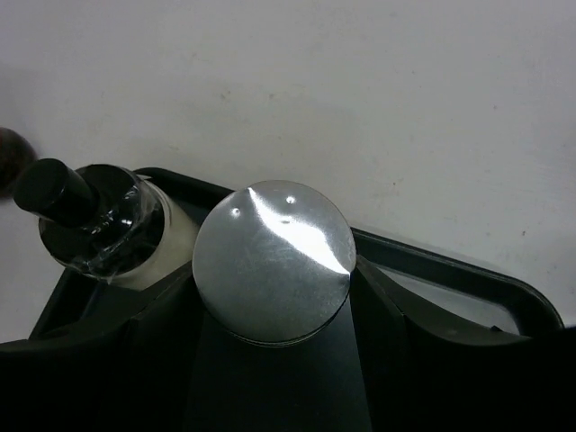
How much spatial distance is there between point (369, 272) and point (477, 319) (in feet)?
0.574

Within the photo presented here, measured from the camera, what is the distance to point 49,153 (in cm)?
31.9

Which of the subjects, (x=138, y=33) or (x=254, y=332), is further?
(x=138, y=33)

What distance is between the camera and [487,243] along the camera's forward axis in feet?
0.872

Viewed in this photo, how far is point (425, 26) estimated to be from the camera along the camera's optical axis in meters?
0.331

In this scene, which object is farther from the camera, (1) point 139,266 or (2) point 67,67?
(2) point 67,67

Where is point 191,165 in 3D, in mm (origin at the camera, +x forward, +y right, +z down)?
(305, -85, -47)

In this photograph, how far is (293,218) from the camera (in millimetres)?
123

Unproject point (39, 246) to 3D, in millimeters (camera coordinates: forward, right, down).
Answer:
(293, -210, 23)

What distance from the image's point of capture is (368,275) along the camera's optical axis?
0.116m

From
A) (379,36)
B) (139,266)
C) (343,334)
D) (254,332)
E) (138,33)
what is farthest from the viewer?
(138,33)

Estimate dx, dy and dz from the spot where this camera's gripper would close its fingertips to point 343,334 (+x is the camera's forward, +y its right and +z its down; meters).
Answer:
(0.105, 0.044, 0.063)

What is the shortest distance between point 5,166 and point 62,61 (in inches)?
5.25

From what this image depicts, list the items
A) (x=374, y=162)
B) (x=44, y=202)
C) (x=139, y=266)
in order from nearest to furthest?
(x=44, y=202) < (x=139, y=266) < (x=374, y=162)

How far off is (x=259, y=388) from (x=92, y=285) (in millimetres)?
152

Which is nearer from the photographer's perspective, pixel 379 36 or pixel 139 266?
pixel 139 266

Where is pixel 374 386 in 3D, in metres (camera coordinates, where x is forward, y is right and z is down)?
(0.104, 0.025, 0.050)

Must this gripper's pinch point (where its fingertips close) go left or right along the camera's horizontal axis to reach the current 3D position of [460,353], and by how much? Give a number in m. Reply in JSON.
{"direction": "right", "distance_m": 0.030}

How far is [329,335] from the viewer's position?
0.834 ft

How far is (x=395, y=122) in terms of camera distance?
0.992 feet

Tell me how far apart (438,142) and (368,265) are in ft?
0.680

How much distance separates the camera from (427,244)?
26.9cm

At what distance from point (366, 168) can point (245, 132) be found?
0.109 m

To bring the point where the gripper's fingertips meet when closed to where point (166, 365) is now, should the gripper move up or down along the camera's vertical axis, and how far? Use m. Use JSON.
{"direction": "down", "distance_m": 0.022}

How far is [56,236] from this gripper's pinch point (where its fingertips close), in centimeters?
11.1

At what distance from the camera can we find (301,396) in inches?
9.59

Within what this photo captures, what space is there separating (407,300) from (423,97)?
0.863ft
